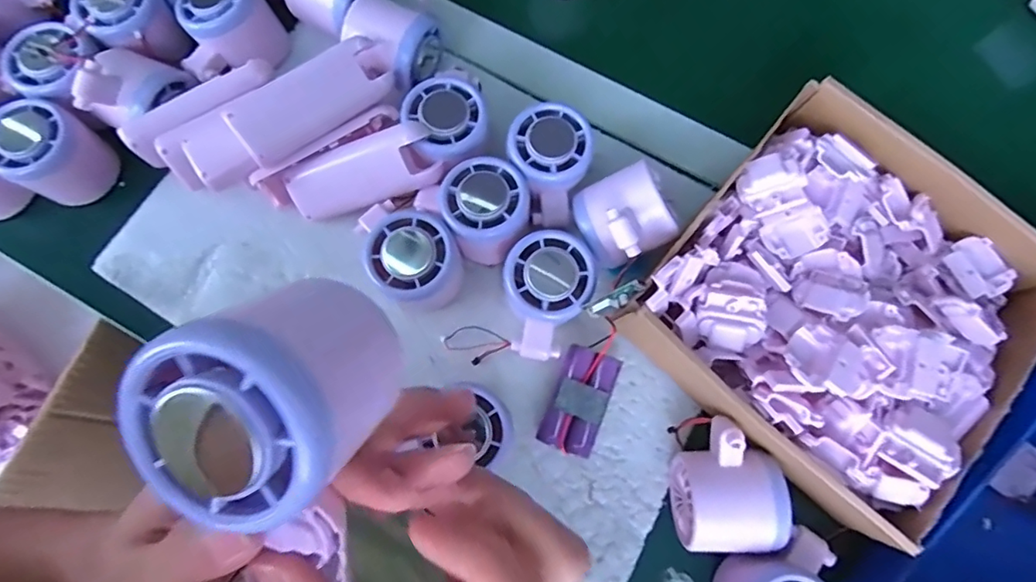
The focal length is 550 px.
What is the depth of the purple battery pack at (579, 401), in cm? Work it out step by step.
Edge pixels: (596, 352), (561, 450)
Actual span ≈ 6.7 cm
Span in pixels = √((596 - 561)² + (450 - 352)²) = 104 px
Depth = focal length · actual span / span in pixels = 550 · 6.7 / 104 = 35.4 cm
